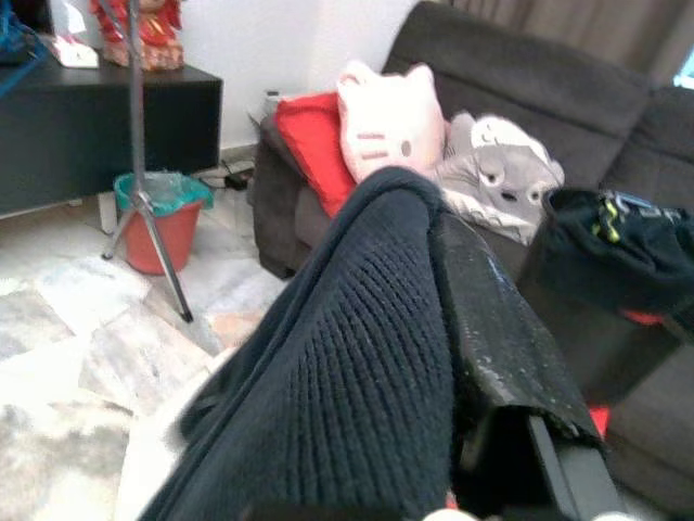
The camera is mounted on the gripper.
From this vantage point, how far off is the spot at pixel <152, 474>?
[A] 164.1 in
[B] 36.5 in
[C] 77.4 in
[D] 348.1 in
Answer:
[B] 36.5 in
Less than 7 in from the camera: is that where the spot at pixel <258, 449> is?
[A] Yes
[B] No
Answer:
[A] Yes
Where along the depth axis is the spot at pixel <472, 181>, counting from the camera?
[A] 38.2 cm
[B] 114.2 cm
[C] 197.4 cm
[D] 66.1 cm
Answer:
[B] 114.2 cm
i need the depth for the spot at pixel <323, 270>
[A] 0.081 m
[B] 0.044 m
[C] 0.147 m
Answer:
[A] 0.081 m
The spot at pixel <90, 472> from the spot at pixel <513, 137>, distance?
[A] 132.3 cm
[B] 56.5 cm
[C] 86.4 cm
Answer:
[A] 132.3 cm
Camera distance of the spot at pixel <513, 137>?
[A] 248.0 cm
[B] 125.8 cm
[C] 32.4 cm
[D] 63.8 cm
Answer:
[B] 125.8 cm
